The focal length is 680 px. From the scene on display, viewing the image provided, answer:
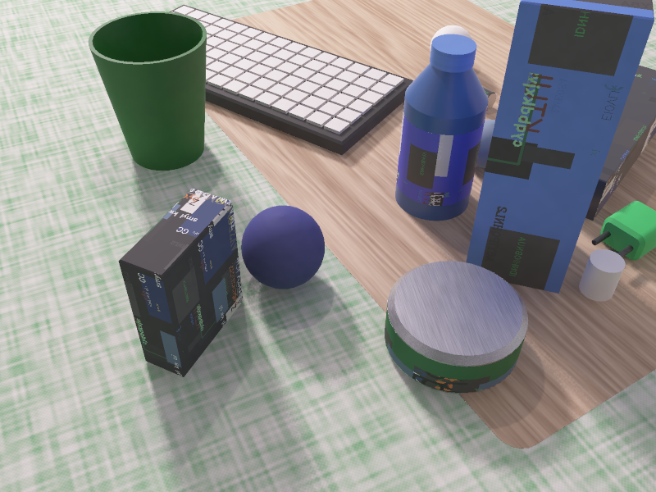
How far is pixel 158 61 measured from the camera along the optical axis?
0.492 metres

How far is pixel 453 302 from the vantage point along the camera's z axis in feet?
1.365

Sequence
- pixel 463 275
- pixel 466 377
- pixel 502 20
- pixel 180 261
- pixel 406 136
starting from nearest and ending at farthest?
pixel 180 261 → pixel 466 377 → pixel 463 275 → pixel 406 136 → pixel 502 20

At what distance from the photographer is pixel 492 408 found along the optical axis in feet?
1.318

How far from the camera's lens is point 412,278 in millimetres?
431

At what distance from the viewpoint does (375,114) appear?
0.612 metres

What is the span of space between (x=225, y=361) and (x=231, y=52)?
375 mm

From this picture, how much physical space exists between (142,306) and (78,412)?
76 mm

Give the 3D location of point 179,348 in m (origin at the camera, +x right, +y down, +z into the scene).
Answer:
(-0.086, 0.059, 0.399)

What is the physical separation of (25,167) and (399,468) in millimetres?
398

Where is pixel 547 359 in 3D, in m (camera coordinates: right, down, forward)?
(0.137, 0.071, 0.429)

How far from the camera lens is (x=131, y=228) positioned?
516 mm

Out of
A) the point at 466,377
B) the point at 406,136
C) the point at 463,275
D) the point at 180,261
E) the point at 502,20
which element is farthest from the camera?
the point at 502,20

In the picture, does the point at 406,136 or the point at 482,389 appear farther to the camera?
the point at 406,136

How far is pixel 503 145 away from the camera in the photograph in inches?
16.03

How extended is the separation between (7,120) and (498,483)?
0.518 m

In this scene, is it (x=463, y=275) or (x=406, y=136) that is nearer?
(x=463, y=275)

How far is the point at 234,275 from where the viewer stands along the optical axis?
1.432 feet

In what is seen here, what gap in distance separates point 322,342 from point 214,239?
0.099 metres

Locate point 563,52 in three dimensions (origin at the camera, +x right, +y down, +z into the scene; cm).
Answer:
(12.4, -10.2, 36.0)

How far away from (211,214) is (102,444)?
142 millimetres

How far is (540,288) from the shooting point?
0.471m
